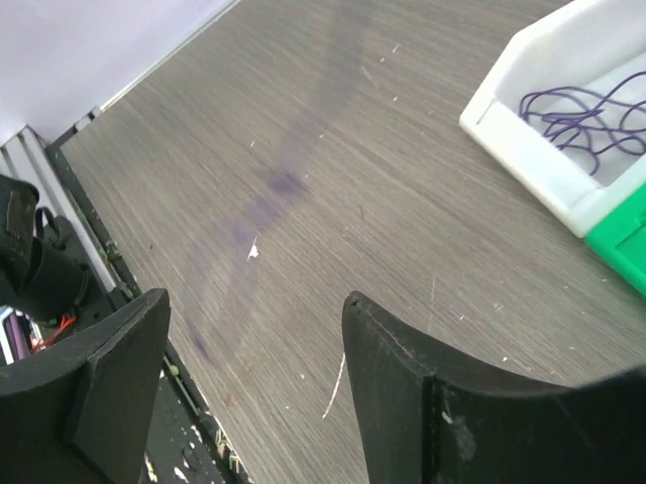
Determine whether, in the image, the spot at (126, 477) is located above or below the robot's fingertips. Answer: In the image, the spot at (126, 477) is below the robot's fingertips.
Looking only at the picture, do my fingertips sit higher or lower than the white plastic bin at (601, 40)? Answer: In the picture, the fingertips appear lower than the white plastic bin at (601, 40).
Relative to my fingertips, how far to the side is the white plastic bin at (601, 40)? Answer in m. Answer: Just about 0.239 metres right.
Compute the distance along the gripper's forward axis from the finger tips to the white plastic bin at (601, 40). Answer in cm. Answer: 21.9 centimetres ahead.
